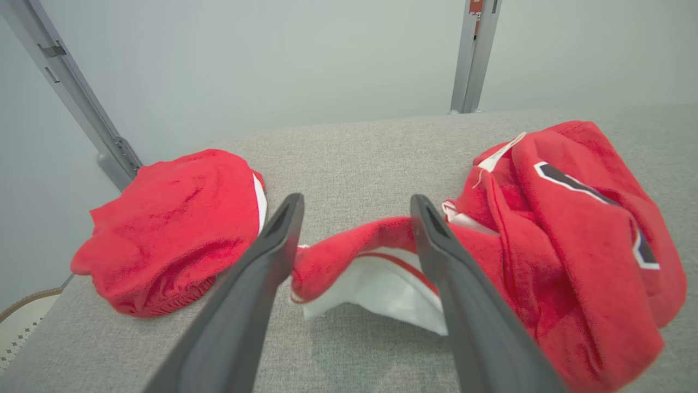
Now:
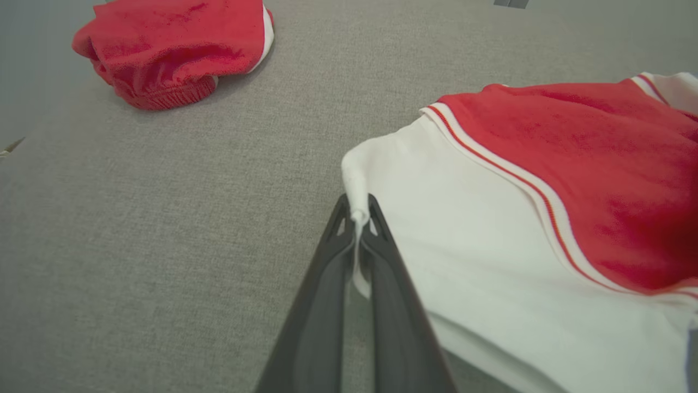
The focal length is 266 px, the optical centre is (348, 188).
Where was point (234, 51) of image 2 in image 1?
[232, 241]
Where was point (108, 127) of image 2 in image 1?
[110, 343]
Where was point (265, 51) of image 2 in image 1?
[261, 226]
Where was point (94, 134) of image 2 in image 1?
[95, 354]
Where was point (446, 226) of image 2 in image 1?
out of view
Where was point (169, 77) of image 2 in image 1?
[170, 287]
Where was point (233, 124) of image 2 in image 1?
hidden
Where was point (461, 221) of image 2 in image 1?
out of view
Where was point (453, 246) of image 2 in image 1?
out of view
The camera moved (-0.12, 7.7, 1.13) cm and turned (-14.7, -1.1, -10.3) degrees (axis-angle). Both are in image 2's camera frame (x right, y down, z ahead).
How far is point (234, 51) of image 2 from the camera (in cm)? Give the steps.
Match in image 1: (232, 241)
Lens distortion: small
Without the rotation = (232, 241) rotated by (14.7, 1.1, 10.3) degrees = (238, 152)
Disparity in y = 152 - 51 = 101 px
Pixels from centre = 152 - 188 = -36 px
Depth = (focal length * move down - pixels from centre * move ahead) / disparity = (266 * 7.7 - (-36) * 1.13) / 101 = (2048.2 - (-40.68)) / 101 = 2088.88 / 101 = 20.7 cm
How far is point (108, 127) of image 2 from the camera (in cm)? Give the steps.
Match in image 1: (110, 343)
Lens distortion: too large to triangulate
Depth: about 19.5 cm
